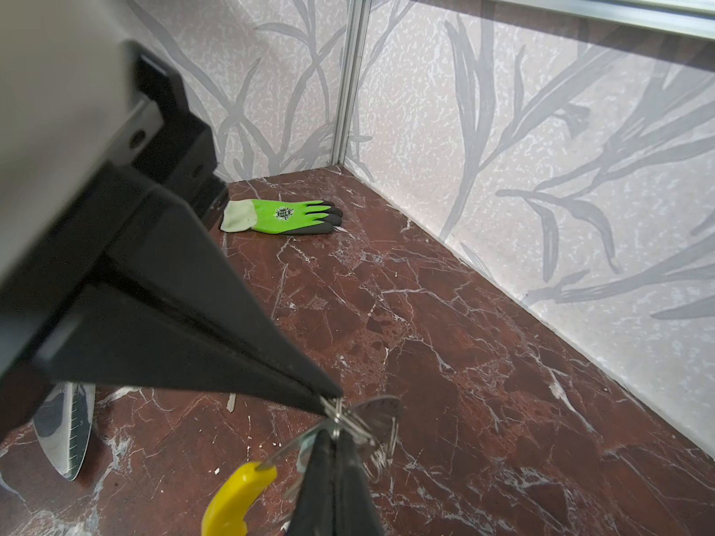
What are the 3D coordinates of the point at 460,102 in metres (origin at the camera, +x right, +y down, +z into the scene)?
(0.191, -0.295, 0.595)

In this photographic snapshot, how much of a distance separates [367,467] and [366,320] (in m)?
0.188

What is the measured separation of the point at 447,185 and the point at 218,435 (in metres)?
0.589

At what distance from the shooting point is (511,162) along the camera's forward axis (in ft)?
1.823

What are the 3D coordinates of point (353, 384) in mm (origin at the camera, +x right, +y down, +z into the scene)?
(-7, 140, 385)

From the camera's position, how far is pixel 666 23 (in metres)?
0.366

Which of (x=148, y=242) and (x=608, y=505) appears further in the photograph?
(x=608, y=505)

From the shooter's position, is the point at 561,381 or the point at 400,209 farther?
the point at 400,209

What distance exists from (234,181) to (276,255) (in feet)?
1.067

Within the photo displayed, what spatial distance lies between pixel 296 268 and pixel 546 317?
0.454 meters

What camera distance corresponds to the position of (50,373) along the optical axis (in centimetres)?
5.6

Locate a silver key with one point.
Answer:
(378, 411)

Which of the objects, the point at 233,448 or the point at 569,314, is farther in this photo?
the point at 569,314

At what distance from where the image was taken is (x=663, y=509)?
36.6 cm

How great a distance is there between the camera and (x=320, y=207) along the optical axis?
62.2 cm

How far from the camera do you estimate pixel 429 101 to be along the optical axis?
2.100 feet

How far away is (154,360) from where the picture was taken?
0.068 m

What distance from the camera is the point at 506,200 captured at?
1.902 feet
